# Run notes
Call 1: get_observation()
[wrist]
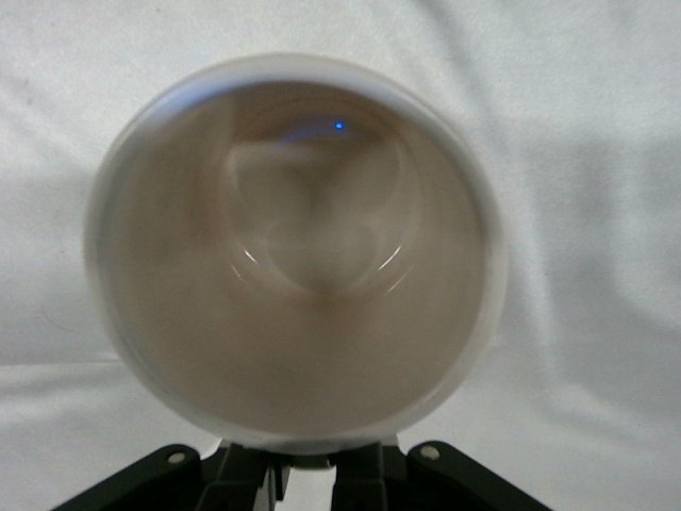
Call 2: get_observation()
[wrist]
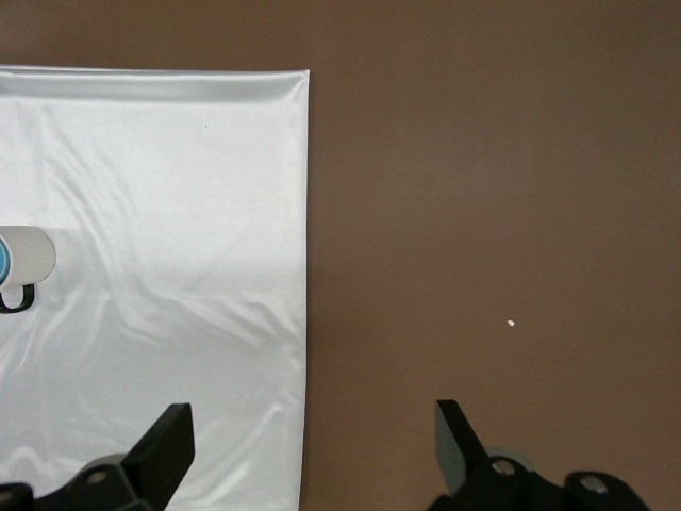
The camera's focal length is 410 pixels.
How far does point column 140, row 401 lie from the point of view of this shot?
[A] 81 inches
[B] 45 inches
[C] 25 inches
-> C
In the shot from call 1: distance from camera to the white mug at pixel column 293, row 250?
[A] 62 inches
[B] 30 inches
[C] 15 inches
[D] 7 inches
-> D
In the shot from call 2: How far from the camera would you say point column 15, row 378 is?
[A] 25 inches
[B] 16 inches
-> A
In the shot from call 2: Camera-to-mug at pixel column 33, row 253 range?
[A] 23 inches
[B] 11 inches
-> A
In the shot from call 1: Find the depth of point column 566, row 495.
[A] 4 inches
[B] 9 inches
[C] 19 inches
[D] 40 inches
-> B
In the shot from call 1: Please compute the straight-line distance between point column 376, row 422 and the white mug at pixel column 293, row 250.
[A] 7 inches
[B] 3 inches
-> B
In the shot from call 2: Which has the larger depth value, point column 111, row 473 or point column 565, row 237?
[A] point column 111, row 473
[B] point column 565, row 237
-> B
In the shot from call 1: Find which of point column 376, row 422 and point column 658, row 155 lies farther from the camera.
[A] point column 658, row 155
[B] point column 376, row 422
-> A
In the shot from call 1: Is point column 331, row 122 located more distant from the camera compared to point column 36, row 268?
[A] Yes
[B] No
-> B
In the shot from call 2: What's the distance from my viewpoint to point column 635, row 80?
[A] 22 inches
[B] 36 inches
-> A
